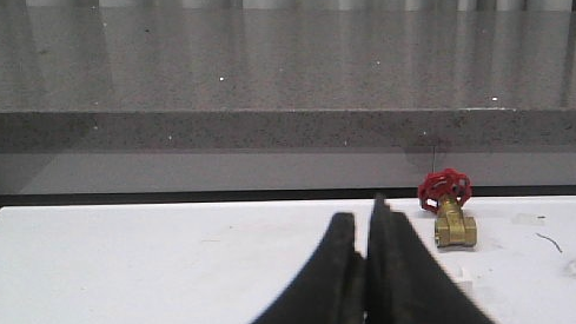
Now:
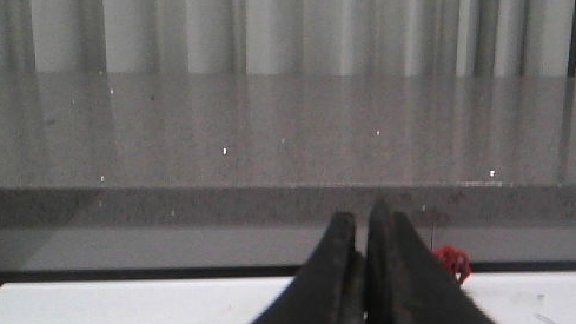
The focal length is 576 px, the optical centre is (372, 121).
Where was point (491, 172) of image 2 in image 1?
[494, 99]
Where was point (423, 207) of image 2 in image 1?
[424, 133]
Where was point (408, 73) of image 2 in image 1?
[408, 8]
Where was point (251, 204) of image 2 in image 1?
[249, 128]
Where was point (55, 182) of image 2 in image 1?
[49, 105]
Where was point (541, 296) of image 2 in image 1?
[541, 217]
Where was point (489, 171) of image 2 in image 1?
[491, 98]
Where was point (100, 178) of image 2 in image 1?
[95, 103]
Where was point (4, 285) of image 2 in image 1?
[2, 209]
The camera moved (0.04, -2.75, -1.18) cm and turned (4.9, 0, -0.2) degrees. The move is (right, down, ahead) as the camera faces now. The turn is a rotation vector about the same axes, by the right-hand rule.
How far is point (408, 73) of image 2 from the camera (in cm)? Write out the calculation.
Match in image 1: (408, 8)
Lens distortion: small
Corrected for the turn = (408, 8) rotated by (-4.9, 0, 0.2) degrees = (408, 59)
Disparity in y = 59 - 73 = -14 px
Pixels from centre = 59 - 121 = -62 px
Depth = (focal length * move down - pixels from centre * move ahead) / disparity = (576 * (-2.75) - (-62) * (-1.18)) / (-14) = (-1584 - 73.16) / (-14) = -1657.16 / (-14) = 118.4 cm
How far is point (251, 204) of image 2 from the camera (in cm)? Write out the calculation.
Match in image 1: (249, 128)
Lens distortion: small
Corrected for the turn = (249, 128) rotated by (-4.9, 0, 0.2) degrees = (248, 177)
Disparity in y = 177 - 204 = -27 px
Pixels from centre = 177 - 121 = 56 px
Depth = (focal length * move down - pixels from centre * move ahead) / disparity = (576 * (-2.75) - 56 * (-1.18)) / (-27) = (-1584 - (-66.08)) / (-27) = -1517.92 / (-27) = 56.2 cm
